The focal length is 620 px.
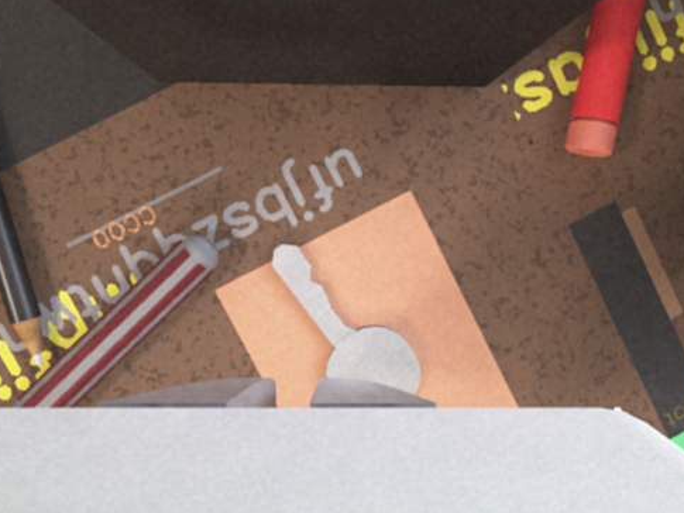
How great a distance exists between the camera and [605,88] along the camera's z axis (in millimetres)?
166

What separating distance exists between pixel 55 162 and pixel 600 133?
0.150 m

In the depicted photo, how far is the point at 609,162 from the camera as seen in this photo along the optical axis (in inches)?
7.09

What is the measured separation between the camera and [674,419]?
0.612ft

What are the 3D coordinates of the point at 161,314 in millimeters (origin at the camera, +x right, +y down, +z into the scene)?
(-49, 16, 171)

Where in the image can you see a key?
(350, 344)

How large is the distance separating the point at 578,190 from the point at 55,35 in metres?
0.154

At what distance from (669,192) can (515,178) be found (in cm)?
4.7

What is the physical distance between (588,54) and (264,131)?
0.092 m

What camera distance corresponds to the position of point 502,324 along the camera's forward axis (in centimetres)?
18.3

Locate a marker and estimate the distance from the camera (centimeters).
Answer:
[609, 59], 16.5 centimeters

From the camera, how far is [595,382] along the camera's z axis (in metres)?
0.185

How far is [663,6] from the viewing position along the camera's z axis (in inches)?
6.97

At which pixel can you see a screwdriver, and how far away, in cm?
(123, 326), 16.8 cm

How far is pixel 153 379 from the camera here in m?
0.181

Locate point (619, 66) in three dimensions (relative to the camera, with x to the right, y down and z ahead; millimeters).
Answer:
(75, -51, 165)

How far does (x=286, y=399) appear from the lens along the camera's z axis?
0.183 meters
